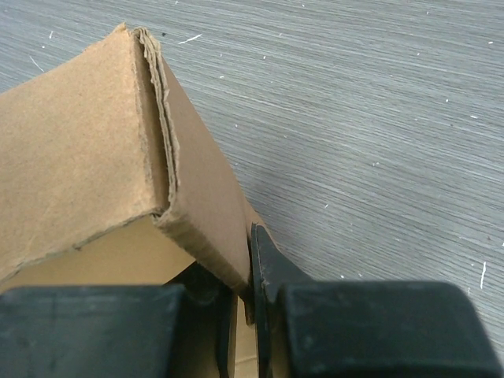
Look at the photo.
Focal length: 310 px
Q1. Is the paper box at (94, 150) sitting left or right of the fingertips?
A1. left

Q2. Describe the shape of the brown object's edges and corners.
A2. It has straight edges and angular corners, like a box.

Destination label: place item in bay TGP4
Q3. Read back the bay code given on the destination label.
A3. The bay code is TGP4.

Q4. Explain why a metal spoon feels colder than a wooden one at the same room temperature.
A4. Metal conducts heat away from your hand faster than wood does.

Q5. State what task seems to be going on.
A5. Gripping or handling a cardboard box

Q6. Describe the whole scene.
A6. A brown cardboard object, which looks like a box, fills much of the left side of the view. Black gripper parts are at the bottom, close against the cardboard. Behind them is a gray, wood-grained surface with light scratches and specks.

